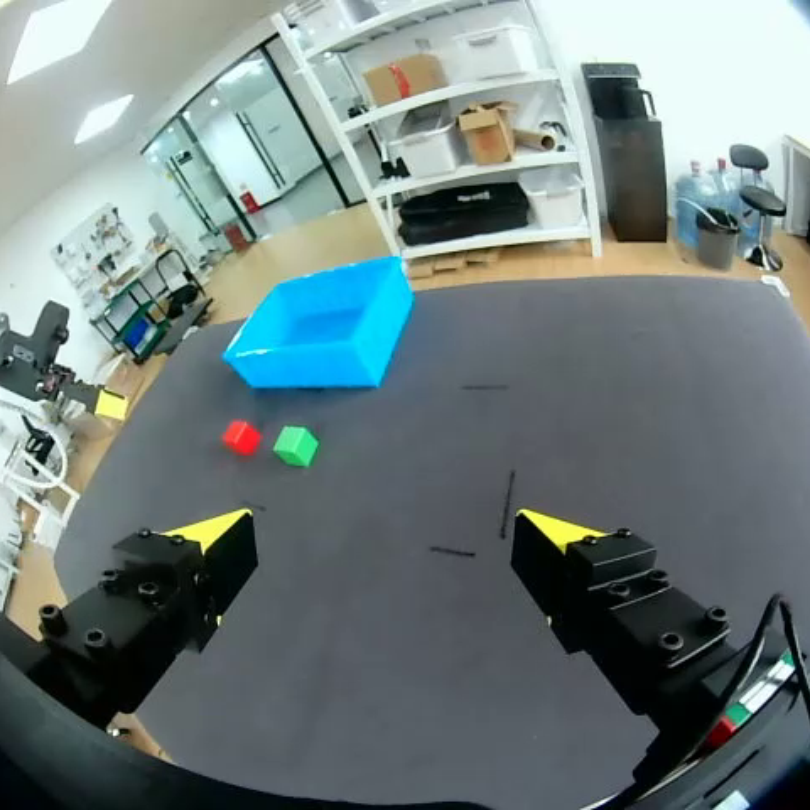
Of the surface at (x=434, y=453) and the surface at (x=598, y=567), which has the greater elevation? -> It's the surface at (x=598, y=567).
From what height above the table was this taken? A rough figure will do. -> It's 26 centimetres up.
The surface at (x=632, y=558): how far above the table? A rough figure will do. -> It's 18 centimetres up.
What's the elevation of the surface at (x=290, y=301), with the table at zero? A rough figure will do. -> It's 4 centimetres up.
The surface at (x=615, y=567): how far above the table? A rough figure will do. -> Its height is 18 centimetres.
